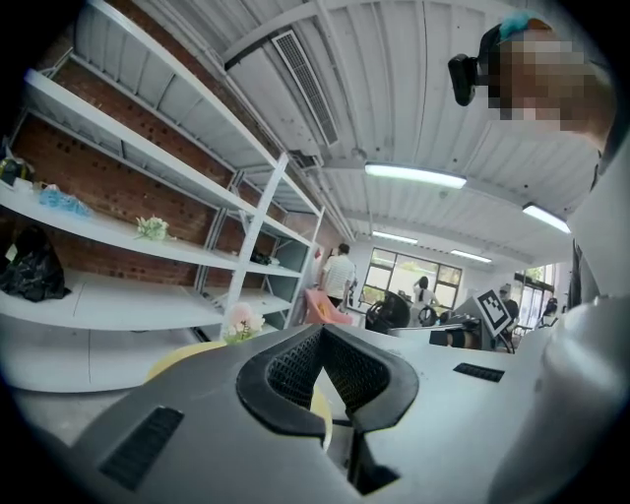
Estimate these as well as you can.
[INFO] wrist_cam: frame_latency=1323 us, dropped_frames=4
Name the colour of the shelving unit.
White
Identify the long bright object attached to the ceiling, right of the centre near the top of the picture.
It is a fluorescent-style ceiling light.
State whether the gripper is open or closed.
Open
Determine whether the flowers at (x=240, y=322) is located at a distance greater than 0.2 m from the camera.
yes
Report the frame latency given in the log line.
1323 us
